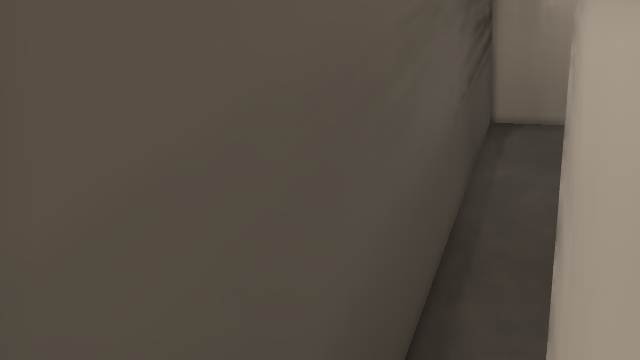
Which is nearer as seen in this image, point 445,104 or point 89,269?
point 89,269

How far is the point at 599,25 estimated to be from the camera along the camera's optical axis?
64 millimetres

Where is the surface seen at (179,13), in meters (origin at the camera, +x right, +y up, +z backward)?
(-0.061, 0.072, -0.241)

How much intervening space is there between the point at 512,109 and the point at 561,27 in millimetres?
202

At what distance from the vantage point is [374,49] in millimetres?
486

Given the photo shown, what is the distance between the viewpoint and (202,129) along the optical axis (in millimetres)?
263

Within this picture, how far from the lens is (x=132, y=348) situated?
23.0cm

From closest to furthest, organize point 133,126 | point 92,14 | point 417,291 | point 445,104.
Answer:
point 92,14, point 133,126, point 417,291, point 445,104

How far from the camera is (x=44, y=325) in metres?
0.189

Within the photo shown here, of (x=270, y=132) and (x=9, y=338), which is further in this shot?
(x=270, y=132)

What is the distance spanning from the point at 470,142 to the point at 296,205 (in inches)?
29.23

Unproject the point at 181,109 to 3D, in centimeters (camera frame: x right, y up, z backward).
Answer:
(-6.2, 3.1, -24.8)

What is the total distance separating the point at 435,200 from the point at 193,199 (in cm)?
56.6

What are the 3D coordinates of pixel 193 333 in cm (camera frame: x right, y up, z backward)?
(-6.1, -7.5, -26.9)

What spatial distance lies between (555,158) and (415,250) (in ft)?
1.801

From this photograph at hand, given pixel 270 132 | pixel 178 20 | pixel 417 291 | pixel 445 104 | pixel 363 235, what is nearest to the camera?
pixel 178 20

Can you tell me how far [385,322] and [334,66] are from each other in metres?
0.303

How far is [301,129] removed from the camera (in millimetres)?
363

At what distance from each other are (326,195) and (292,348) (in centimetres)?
11.1

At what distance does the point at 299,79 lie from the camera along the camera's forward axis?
1.163 ft

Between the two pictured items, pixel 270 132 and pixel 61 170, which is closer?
pixel 61 170

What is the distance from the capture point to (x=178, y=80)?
24.4cm

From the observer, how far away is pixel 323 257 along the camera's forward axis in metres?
0.415
